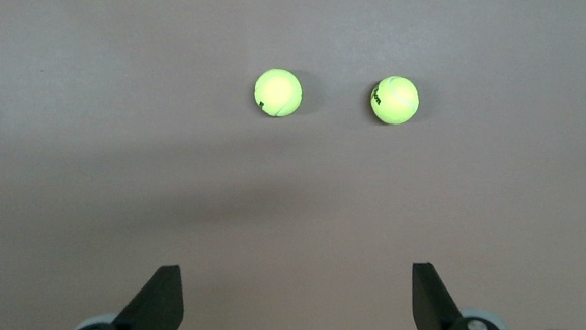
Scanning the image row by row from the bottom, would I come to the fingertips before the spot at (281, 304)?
no

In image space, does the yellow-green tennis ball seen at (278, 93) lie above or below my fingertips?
above

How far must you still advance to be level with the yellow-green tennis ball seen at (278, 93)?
37.9 cm

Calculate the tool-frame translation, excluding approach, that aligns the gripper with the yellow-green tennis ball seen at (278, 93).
left 4.6 cm, up 6.3 cm

